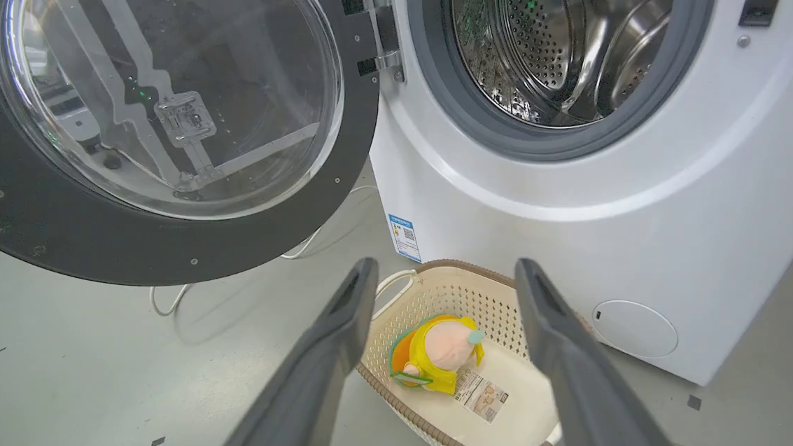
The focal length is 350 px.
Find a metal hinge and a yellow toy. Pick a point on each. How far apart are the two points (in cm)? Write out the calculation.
Metal hinge: pixel (390, 58), depth ≈ 49.4 cm
Yellow toy: pixel (434, 349), depth ≈ 46.3 cm
Gap in the image plane ≈ 41.2 cm
Depth gap = 49.4 - 46.3 = 3.1 cm
Straight-line distance = sqrt(gap in the image plane^2 + depth gap^2) = sqrt(41.2^2 + 3.1^2) = 41.3 cm
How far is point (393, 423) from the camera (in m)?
0.527
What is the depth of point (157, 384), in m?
0.643
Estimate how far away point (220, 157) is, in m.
0.410
